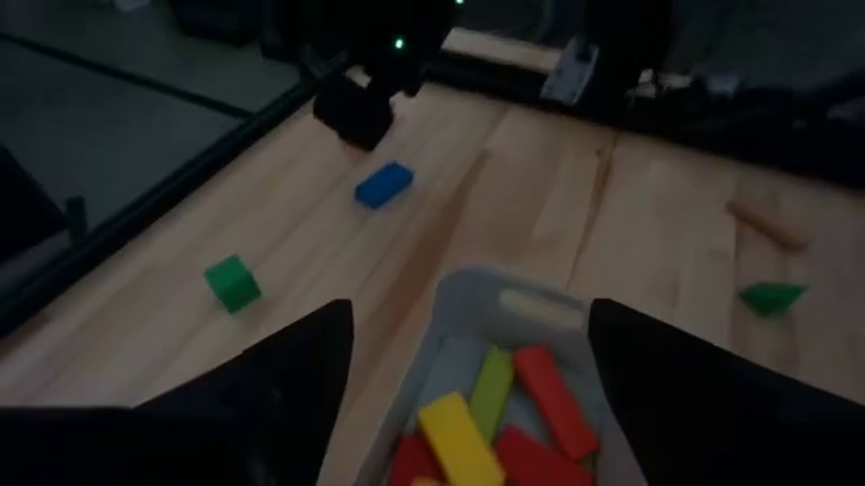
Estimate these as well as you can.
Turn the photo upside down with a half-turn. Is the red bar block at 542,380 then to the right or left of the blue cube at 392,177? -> left
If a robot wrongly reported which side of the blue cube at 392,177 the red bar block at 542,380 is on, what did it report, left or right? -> left
